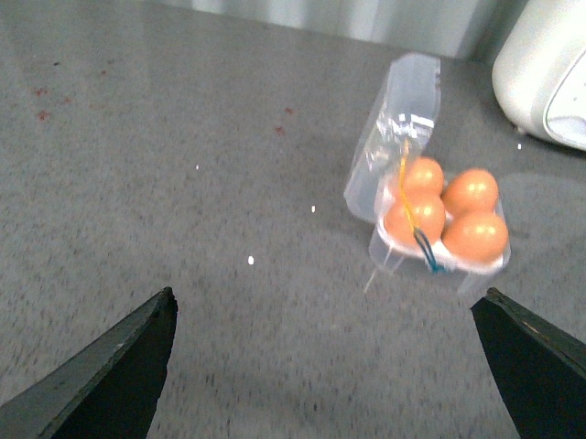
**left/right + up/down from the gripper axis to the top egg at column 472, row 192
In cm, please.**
Move 13.3 centimetres right and 5.1 centimetres down.

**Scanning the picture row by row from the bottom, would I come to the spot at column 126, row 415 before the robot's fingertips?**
Yes.

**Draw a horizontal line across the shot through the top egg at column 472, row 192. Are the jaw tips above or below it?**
In the shot, the jaw tips are below the top egg at column 472, row 192.

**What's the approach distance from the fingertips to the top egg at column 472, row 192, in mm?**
Around 181 millimetres forward.

